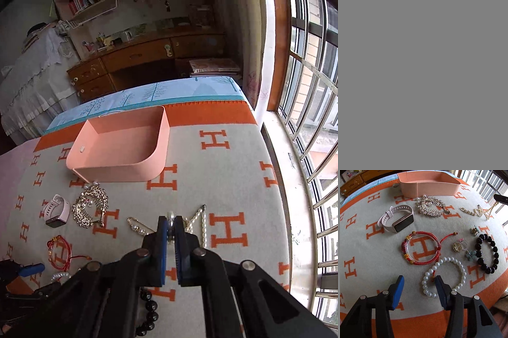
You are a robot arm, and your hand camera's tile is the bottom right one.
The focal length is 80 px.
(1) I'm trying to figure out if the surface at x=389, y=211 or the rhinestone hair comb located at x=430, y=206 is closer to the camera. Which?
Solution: The surface at x=389, y=211 is in front.
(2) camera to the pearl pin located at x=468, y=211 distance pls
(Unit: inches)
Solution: That's 6.4 in.
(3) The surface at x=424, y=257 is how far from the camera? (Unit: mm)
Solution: Somewhere near 132 mm.
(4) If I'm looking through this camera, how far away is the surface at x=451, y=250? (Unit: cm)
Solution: It's roughly 13.8 cm from the lens.
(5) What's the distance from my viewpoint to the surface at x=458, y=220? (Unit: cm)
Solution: The depth is 15.8 cm.
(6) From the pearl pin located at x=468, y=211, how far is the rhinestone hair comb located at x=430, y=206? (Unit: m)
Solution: Straight line: 0.099 m.
